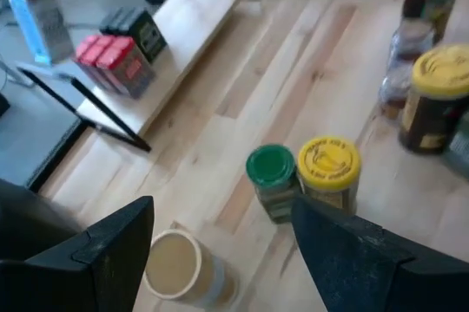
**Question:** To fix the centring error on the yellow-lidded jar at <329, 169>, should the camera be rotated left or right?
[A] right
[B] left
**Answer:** A

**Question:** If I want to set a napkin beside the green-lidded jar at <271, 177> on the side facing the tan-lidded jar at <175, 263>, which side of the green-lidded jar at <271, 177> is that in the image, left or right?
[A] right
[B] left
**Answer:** B

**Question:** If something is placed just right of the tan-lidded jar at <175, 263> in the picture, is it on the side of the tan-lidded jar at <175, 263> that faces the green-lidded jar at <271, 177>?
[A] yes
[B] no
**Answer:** A

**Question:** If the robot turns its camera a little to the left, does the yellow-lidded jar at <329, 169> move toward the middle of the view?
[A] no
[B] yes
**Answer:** A

